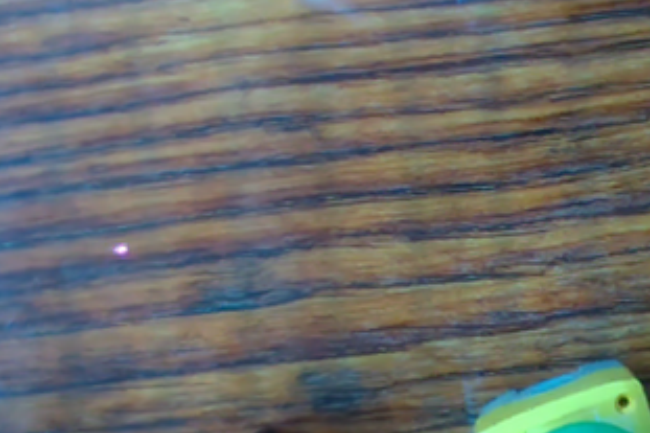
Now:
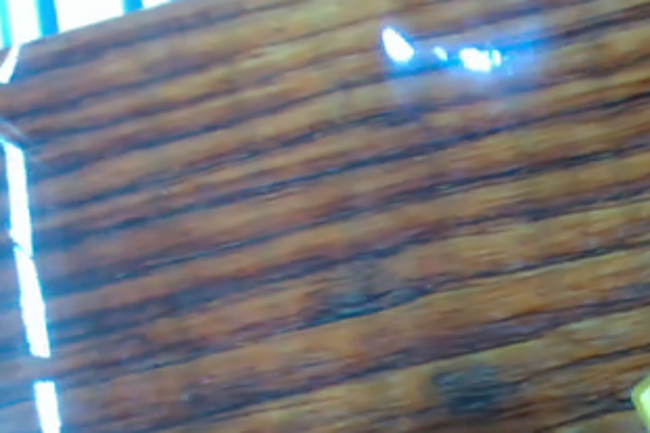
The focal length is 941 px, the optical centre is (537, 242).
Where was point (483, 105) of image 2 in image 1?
[377, 122]
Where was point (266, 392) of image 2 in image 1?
[141, 370]
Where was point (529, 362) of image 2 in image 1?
[392, 372]
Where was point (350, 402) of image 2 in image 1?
[219, 389]
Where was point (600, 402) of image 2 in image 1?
[452, 415]
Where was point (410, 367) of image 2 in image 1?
[280, 363]
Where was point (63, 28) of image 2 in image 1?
out of view
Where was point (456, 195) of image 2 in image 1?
[341, 206]
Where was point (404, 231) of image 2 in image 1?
[287, 234]
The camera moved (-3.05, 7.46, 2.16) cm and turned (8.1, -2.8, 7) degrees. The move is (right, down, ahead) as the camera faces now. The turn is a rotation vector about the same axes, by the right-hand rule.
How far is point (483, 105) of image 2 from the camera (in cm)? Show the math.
In image 1: (377, 122)
Lens distortion: small
With the camera's turn undone = (377, 122) rotated by (-8.1, 2.8, -7) degrees = (420, 273)
Shift in y = 273 - 105 = 168 px
Pixels from centre = 273 - 242 = 31 px
Depth = (focal length * move down - pixels from centre * move ahead) / shift = (941 * 7.46 - 31 * 2.16) / 168 = (7019.86 - 66.96) / 168 = 6952.9 / 168 = 41.4 cm
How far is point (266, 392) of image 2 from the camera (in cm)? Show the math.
In image 1: (141, 370)
Lens distortion: small
With the camera's turn undone = (141, 370) rotated by (-8.1, 2.8, -7) degrees = (209, 551)
Shift in y = 551 - 392 = 159 px
Pixels from centre = 551 - 242 = 309 px
Depth = (focal length * move down - pixels from centre * move ahead) / shift = (941 * 7.46 - 309 * 2.16) / 159 = (7019.86 - 667.44) / 159 = 6352.42 / 159 = 40.0 cm
